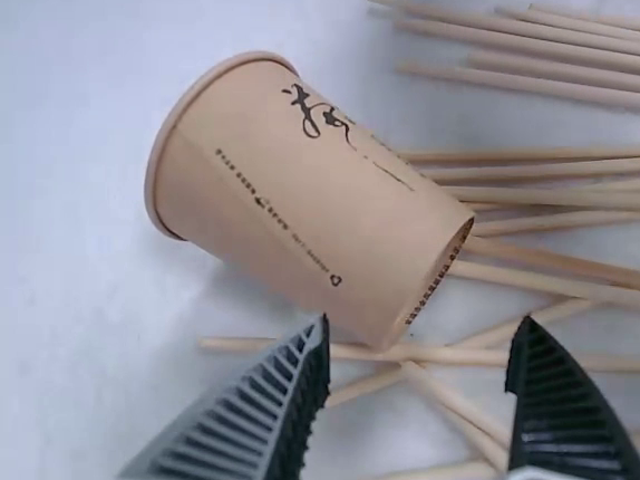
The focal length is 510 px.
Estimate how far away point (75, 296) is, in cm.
20.4
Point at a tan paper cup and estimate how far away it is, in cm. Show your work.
Pixel: (263, 176)
Opposite edges: (253, 275), (354, 123)
Size in pixels = √((354 − 253)² + (275 − 123)²) = 182 px
Actual size ≈ 4.9 cm
Depth = focal length × actual size ÷ size in pixels = 510 × 4.9 ÷ 182 = 13.7 cm
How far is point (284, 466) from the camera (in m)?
0.088
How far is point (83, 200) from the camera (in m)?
0.221
